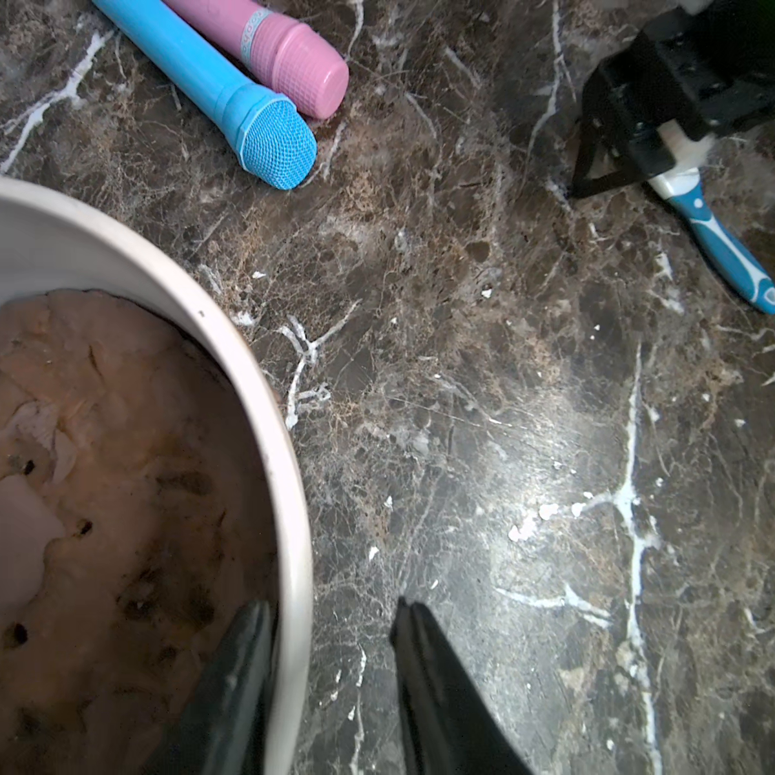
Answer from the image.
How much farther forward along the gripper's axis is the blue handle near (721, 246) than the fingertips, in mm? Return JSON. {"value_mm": 250}
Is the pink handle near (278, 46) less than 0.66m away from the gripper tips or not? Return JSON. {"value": true}
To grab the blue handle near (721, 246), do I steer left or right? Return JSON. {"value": "right"}
